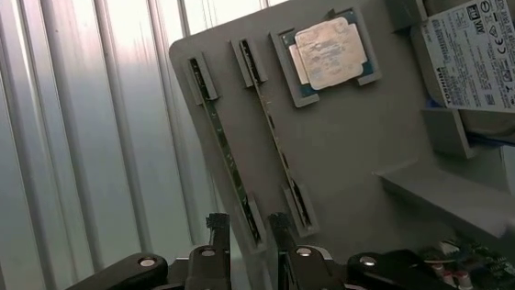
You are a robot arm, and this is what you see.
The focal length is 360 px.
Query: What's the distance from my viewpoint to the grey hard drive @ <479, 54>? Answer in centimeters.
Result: From the lens, the grey hard drive @ <479, 54> is about 19.5 centimeters away.
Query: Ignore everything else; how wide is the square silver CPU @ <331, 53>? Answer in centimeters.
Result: In reality, the square silver CPU @ <331, 53> is 5.0 centimeters wide.
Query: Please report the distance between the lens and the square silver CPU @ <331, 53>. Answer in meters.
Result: Looking through the camera, the square silver CPU @ <331, 53> is about 0.251 meters away.
